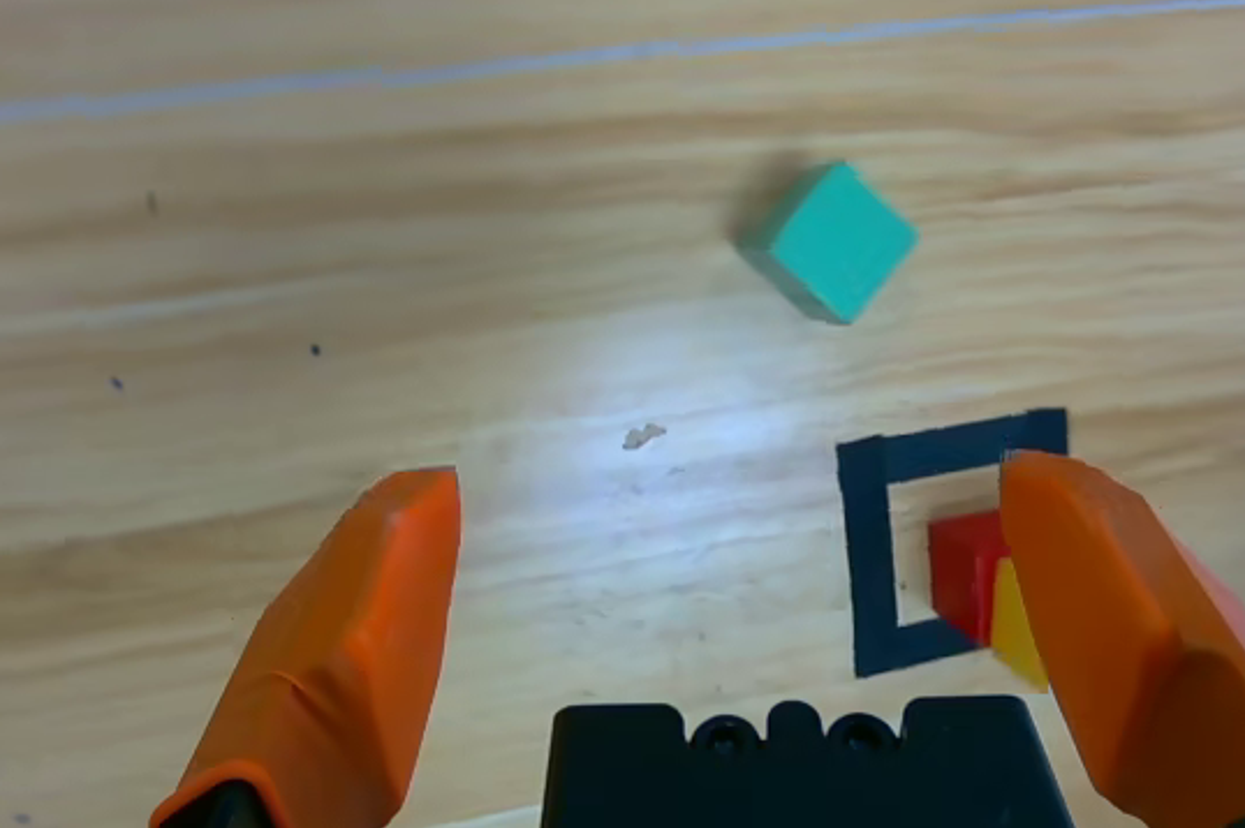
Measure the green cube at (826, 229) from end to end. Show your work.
Physical size: about 4.4 cm
Endpoints: (788, 196), (885, 279)
Size in the image = sqrt((885 - 788)^2 + (279 - 196)^2) = 128 px
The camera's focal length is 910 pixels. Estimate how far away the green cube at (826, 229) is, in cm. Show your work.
Distance = focal length * physical size / size in the image = 910 * 4.4 / 128 = 31.3 cm
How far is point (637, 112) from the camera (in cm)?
32.7
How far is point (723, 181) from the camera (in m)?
0.337
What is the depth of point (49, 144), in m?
0.294
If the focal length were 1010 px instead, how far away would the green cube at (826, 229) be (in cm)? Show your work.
Distance = focal length * physical size / size in the image = 1010 * 4.4 / 128 = 34.7 cm
